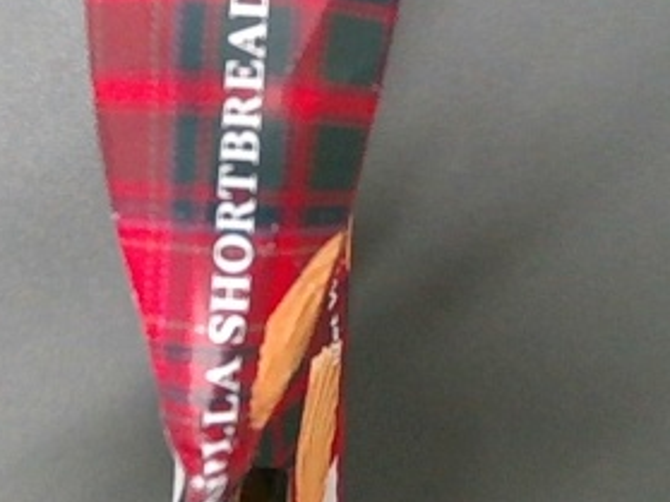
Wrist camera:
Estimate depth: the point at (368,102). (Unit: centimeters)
10.6
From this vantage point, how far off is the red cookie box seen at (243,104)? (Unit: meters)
0.102
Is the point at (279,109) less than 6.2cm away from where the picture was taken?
no
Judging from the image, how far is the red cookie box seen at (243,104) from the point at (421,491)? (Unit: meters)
0.175
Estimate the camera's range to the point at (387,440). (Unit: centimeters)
25.0
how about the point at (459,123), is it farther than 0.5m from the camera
no
